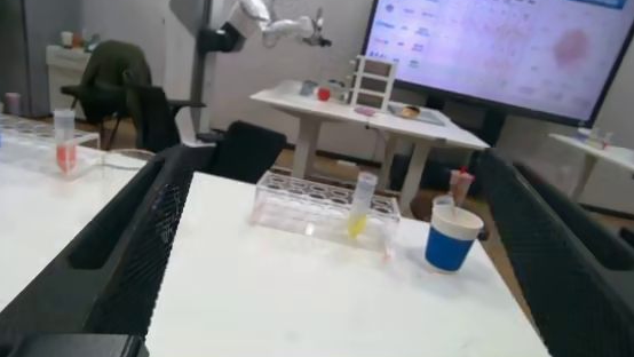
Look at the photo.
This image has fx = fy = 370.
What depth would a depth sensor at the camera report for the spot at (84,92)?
It's about 2.64 meters away.
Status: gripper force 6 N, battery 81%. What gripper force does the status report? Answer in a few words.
6 N
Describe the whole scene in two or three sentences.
A white table in the foreground holds clear tube racks, tubes with colored liquid and a paper cup, with dark gripper fingers at both sides of the view. Behind it are dark chairs, another white table with a small white rack and other items, and a white robot arm. A large lit screen is at the upper right.
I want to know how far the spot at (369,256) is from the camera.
It's roughly 0.60 meters from the lens.
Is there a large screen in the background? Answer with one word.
Yes
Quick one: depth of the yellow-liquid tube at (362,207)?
It's 0.61 meters away.
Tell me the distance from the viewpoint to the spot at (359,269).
0.56 meters.
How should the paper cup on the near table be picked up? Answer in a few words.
Gently, by its sides, kept upright.
